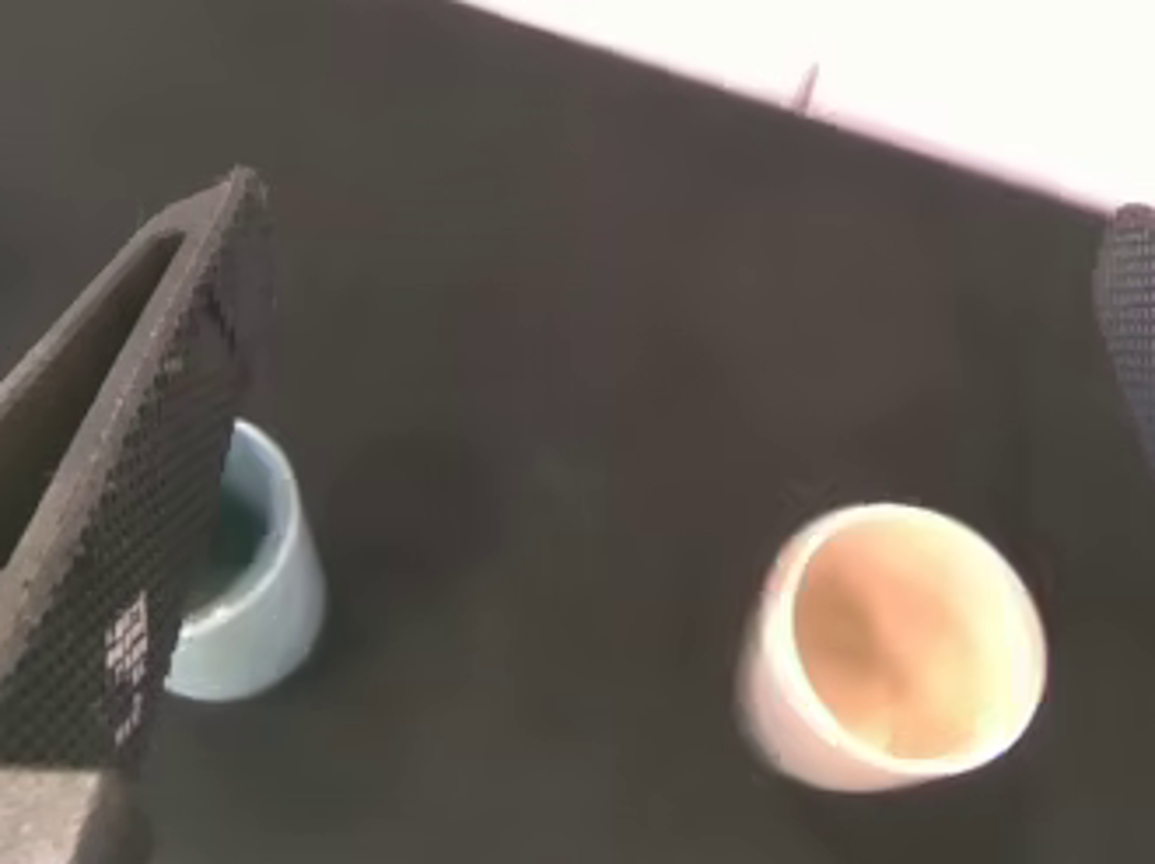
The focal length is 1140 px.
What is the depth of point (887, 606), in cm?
39.1
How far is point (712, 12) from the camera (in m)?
0.55
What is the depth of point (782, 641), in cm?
33.0
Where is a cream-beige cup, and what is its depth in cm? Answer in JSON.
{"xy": [897, 648], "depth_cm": 39.9}
